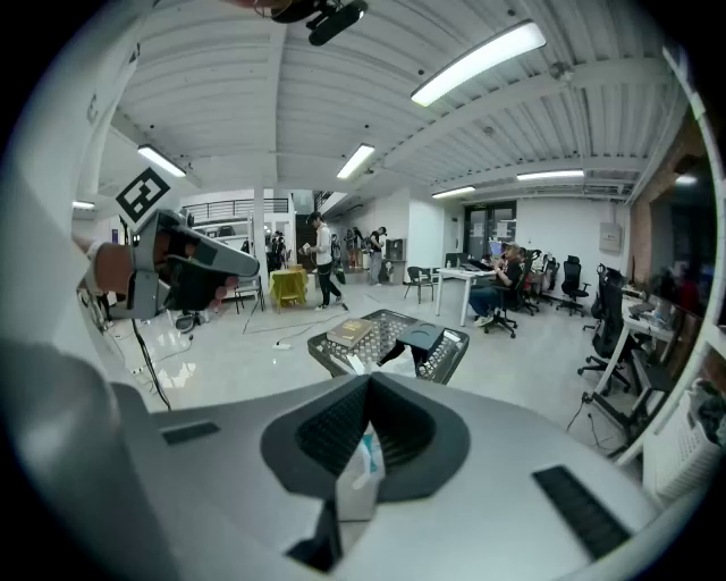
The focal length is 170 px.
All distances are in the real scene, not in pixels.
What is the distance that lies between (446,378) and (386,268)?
13.958 feet

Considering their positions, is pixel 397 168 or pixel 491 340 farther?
pixel 397 168

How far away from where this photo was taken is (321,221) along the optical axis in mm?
2516

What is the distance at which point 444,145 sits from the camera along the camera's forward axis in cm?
230.6

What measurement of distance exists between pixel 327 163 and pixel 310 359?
144.72 inches

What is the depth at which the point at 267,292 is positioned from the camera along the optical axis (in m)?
3.81

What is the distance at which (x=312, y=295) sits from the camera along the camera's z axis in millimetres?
3735

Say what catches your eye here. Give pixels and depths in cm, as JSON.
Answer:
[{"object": "dark teal box", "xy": [422, 337], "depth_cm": 70.7}, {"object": "brown book", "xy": [349, 333], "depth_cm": 80.5}]

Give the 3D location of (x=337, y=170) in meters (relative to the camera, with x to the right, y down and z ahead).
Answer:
(-0.719, -2.714, 3.457)

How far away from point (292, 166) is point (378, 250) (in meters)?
2.82

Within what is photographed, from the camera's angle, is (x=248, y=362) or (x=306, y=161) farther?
(x=306, y=161)

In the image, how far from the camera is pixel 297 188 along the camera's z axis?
12.437ft

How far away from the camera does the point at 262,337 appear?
6.547ft

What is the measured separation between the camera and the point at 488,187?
11.345 feet

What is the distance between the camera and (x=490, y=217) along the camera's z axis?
434.4 centimetres

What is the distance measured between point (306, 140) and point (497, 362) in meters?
4.02

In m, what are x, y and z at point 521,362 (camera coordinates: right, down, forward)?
(1.617, 0.784, 1.377)

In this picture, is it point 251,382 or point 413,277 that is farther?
point 413,277
